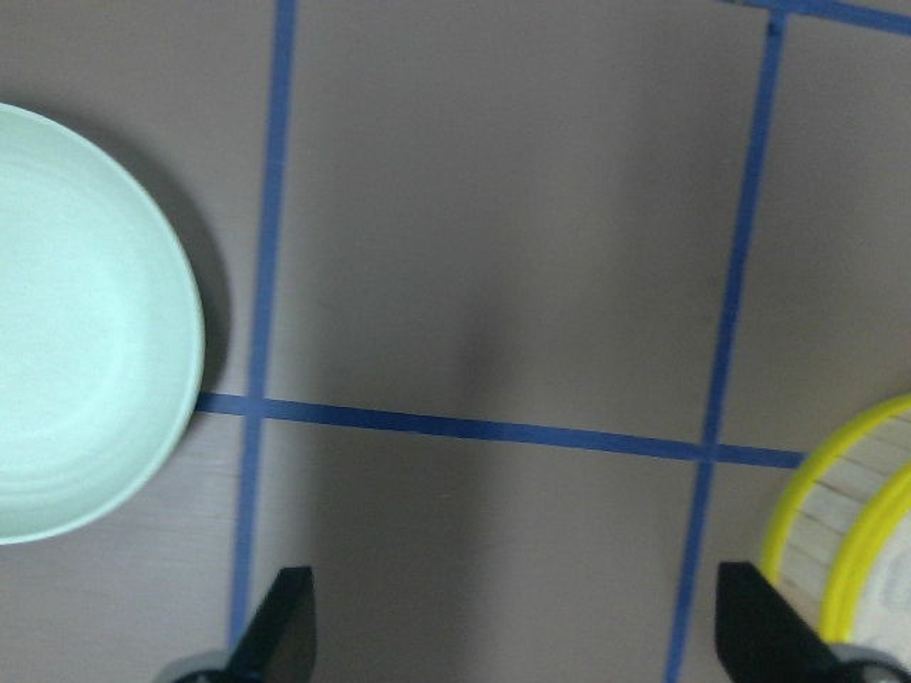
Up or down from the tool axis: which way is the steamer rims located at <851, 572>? down
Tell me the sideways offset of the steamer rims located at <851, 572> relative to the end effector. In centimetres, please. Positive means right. 16.7
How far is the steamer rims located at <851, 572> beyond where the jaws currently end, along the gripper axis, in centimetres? 13.4
